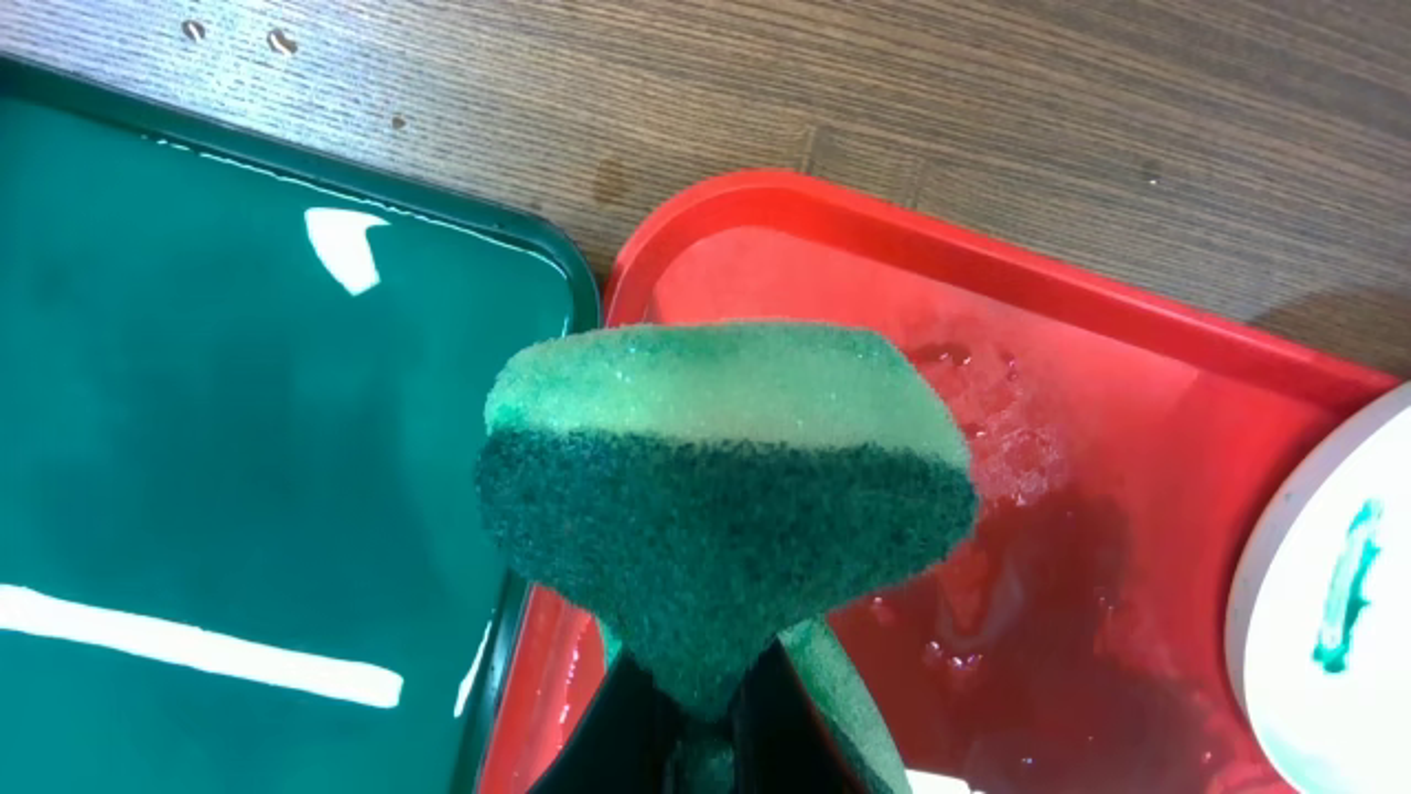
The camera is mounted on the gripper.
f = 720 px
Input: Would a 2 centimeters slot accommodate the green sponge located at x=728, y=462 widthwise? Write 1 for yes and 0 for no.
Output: 0
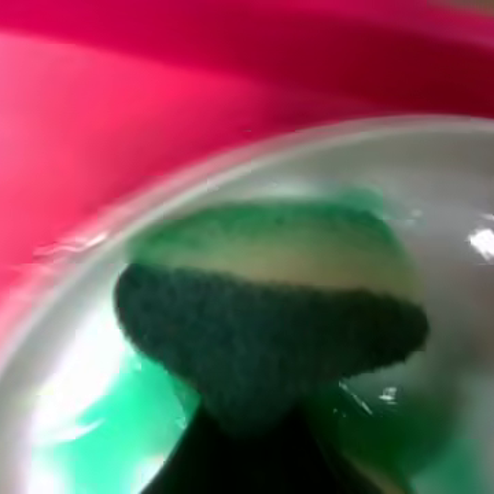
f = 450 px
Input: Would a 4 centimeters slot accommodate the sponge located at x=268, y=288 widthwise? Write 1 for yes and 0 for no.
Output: 0
